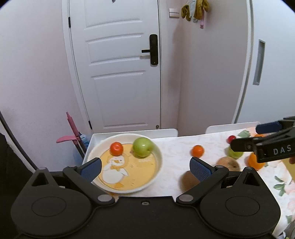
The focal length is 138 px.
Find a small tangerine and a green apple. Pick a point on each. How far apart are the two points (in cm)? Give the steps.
Small tangerine: at (116, 148), depth ≈ 37.0 cm
Green apple: at (143, 149), depth ≈ 35.3 cm
Offset across the image ≈ 7.3 cm
Depth offset = 37.0 - 35.3 = 1.7 cm
Total distance = √(offset across the image² + depth offset²) = √(7.3² + 1.7²) = 7.5 cm
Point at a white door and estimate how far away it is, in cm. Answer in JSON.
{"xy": [120, 73], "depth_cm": 113.5}
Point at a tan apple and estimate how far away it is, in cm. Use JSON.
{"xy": [228, 163], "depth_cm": 27.2}
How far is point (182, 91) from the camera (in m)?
1.20
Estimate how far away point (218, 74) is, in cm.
57.5
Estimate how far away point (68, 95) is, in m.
1.04
